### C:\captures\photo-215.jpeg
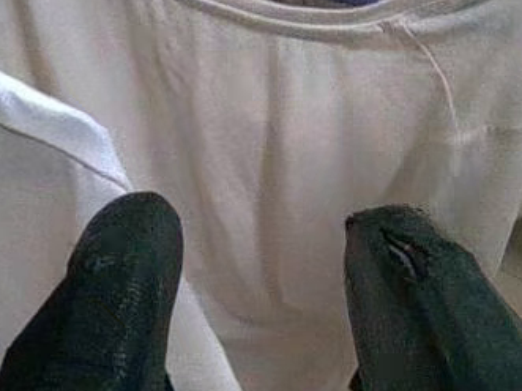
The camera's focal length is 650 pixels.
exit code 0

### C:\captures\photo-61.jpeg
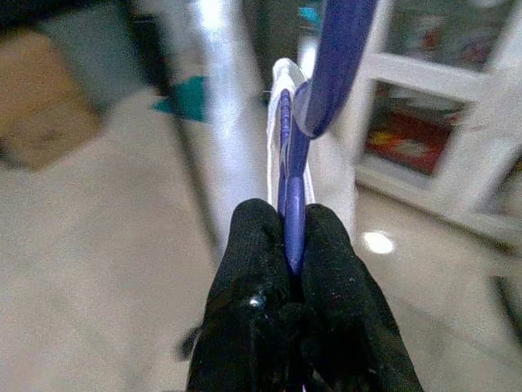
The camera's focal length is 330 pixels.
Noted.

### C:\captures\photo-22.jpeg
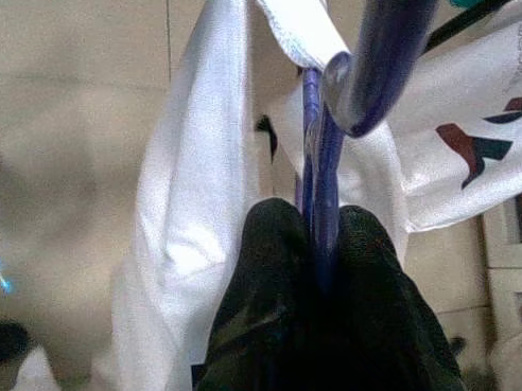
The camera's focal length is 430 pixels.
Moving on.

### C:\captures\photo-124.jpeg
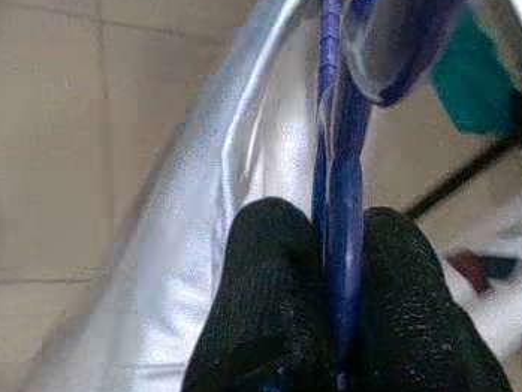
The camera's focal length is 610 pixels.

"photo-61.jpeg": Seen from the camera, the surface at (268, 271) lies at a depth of 65 mm.
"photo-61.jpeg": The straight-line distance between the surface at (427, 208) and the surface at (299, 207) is 1009 mm.
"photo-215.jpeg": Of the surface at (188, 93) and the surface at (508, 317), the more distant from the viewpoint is the surface at (188, 93).
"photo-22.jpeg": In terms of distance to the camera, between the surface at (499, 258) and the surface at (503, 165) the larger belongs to the surface at (499, 258).
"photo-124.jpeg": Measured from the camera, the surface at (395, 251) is 75 mm away.
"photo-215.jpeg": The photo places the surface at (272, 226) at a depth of 418 mm.
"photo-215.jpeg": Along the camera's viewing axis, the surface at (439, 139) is 360 mm out.
